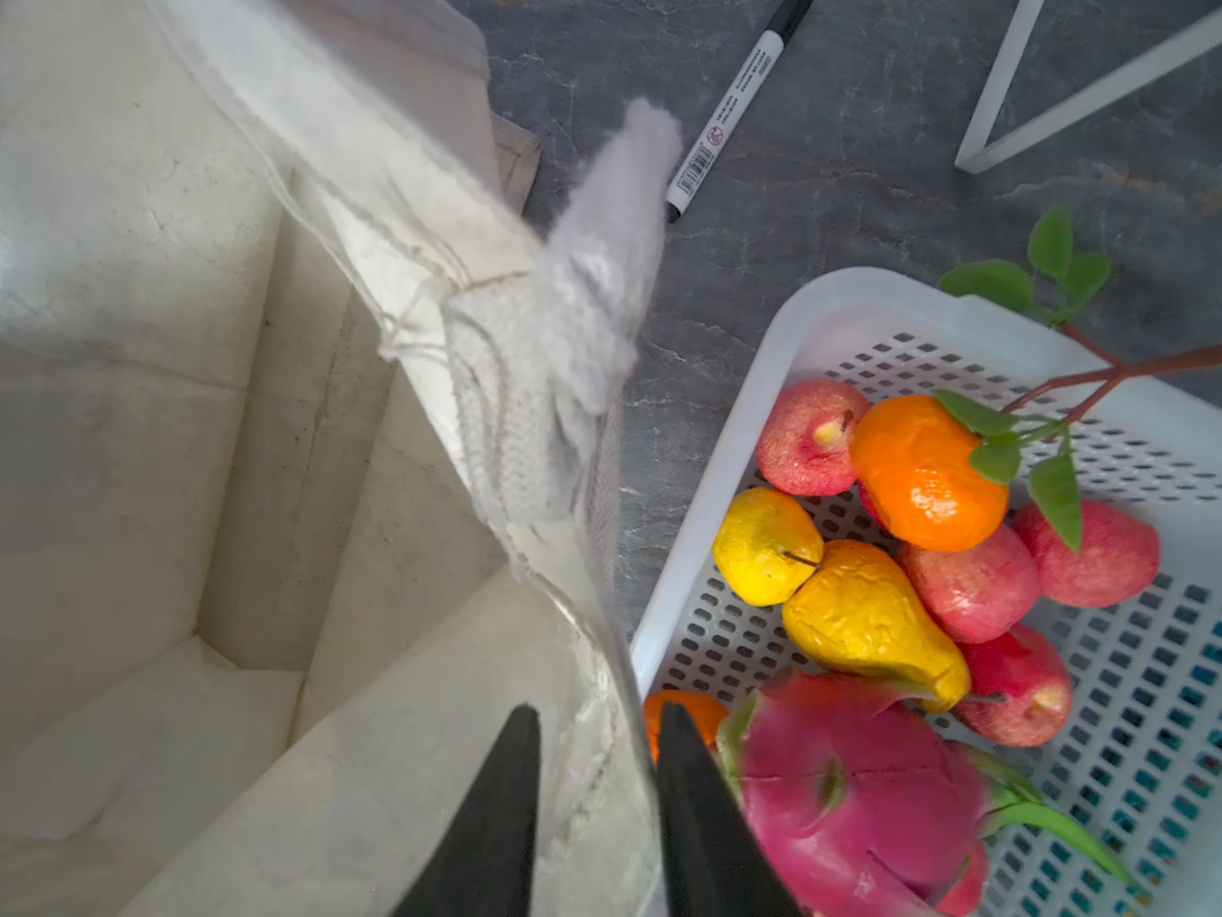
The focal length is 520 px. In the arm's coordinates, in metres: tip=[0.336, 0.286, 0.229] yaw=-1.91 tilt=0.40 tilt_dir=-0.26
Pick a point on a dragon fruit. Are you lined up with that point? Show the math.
Dragon fruit: pixel (867, 800)
Spot straight below the gripper: (600, 508)
Offset right in the picture ≈ 0.105 m
Offset up in the picture ≈ -0.087 m
Picture right, in the arm's axes = (cos(yaw), sin(yaw)) = (cos(-1.91), sin(-1.91)) = (-0.333, -0.943)
Picture up, in the arm's axes = (-sin(yaw), cos(yaw)) = (0.943, -0.333)
Move = offset right · picture right + offset up · picture up = 0.105 · (-0.333, -0.943) + (-0.087) · (0.943, -0.333) = (-0.117, -0.070) m
Goal = tip + move = (0.336, 0.286) + (-0.117, -0.070) = (0.219, 0.216) m
Distance to move = √((-0.117)² + (-0.070)²) = 0.136 m
Lined up (within 0.02 m)? 0.136 ≥ 0.02, so no
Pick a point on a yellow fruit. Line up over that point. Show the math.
Yellow fruit: pixel (770, 545)
Spot straight below the gripper: (600, 508)
Offset right in the picture ≈ 0.084 m
Offset up in the picture ≈ -0.007 m
Picture right, in the arm's axes = (cos(yaw), sin(yaw)) = (cos(-1.91), sin(-1.91)) = (-0.333, -0.943)
Picture up, in the arm's axes = (-sin(yaw), cos(yaw)) = (0.943, -0.333)
Move = offset right · picture right + offset up · picture up = 0.084 · (-0.333, -0.943) + (-0.007) · (0.943, -0.333) = (-0.035, -0.077) m
Goal = tip + move = (0.336, 0.286) + (-0.035, -0.077) = (0.301, 0.209) m
Distance to move = √((-0.035)² + (-0.077)²) = 0.085 m
Lined up already (within 0.02 m)? 0.085 ≥ 0.02, so no
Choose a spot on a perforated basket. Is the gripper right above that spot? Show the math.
Perforated basket: pixel (1182, 756)
Spot straight below the gripper: (600, 508)
Offset right in the picture ≈ 0.260 m
Offset up in the picture ≈ -0.090 m
Picture right, in the arm's axes = (cos(yaw), sin(yaw)) = (cos(-1.91), sin(-1.91)) = (-0.333, -0.943)
Picture up, in the arm's axes = (-sin(yaw), cos(yaw)) = (0.943, -0.333)
Move = offset right · picture right + offset up · picture up = 0.260 · (-0.333, -0.943) + (-0.090) · (0.943, -0.333) = (-0.171, -0.215) m
Goal = tip + move = (0.336, 0.286) + (-0.171, -0.215) = (0.165, 0.071) m
Distance to move = √((-0.171)² + (-0.215)²) = 0.275 m
Lined up (within 0.02 m)? 0.275 ≥ 0.02, so no
